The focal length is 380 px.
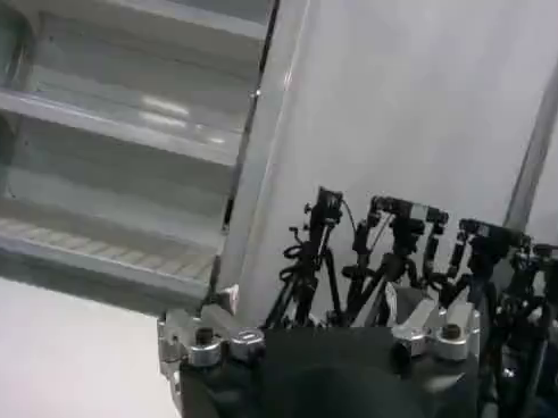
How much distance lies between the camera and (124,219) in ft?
4.697

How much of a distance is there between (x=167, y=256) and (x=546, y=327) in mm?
1167

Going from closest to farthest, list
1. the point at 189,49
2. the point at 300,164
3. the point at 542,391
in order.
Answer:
the point at 542,391 < the point at 189,49 < the point at 300,164

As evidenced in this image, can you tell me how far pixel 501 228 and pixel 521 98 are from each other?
0.728 metres

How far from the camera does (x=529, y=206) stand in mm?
1514

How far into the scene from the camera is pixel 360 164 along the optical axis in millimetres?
1521

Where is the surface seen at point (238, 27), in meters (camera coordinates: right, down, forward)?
(-0.109, -0.492, 1.040)

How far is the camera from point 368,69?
1.489 metres

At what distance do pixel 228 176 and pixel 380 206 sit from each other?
0.571 metres

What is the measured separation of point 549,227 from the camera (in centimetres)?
151.9

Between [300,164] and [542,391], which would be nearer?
[542,391]

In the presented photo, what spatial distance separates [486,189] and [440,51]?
1.955 feet

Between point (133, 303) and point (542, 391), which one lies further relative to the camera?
point (133, 303)

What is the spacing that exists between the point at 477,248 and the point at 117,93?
1353 mm

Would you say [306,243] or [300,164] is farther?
[300,164]

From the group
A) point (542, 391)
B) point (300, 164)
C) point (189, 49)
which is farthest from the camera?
point (300, 164)

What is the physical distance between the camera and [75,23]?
1395mm

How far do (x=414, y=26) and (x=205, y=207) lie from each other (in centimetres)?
108.3

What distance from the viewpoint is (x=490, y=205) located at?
5.032 ft

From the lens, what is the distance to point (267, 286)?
149.8 cm

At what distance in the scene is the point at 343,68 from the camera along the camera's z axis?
1.490 metres

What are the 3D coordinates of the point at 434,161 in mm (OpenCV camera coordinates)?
(646, -195, 1518)

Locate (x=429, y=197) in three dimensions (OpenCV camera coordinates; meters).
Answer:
(0.629, -0.050, 1.534)
